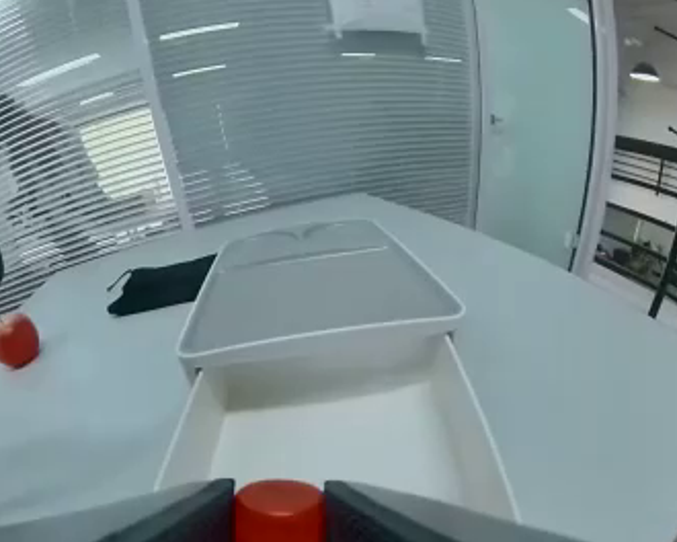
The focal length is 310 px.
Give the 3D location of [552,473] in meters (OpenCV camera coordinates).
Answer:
(0.146, 0.123, 0.160)

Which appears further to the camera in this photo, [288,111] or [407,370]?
[288,111]

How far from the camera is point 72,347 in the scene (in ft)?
1.075

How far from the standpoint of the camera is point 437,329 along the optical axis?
0.620 feet

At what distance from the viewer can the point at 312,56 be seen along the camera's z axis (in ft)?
2.676

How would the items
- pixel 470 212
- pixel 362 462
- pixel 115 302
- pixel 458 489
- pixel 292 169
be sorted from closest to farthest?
pixel 458 489 → pixel 362 462 → pixel 115 302 → pixel 292 169 → pixel 470 212

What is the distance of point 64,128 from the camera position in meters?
0.607

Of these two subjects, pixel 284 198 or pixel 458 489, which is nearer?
pixel 458 489

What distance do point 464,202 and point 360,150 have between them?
494 millimetres

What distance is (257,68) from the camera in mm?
771

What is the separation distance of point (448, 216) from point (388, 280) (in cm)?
105.2

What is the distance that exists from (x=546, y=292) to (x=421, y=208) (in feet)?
2.663

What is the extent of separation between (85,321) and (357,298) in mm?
461

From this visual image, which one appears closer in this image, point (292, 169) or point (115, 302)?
point (115, 302)

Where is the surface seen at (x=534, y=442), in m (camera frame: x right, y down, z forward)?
(0.142, 0.113, 0.183)

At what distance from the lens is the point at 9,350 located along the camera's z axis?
0.888 ft

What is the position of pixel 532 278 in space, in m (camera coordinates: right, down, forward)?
(0.267, 0.003, 0.407)

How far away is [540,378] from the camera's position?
0.785 feet

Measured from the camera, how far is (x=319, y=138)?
2.980 ft

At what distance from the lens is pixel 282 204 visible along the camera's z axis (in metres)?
0.936

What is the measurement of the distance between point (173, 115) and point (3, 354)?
698 millimetres

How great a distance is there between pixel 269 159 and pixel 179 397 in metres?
0.770

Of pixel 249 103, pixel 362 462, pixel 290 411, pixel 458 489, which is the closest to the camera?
pixel 458 489
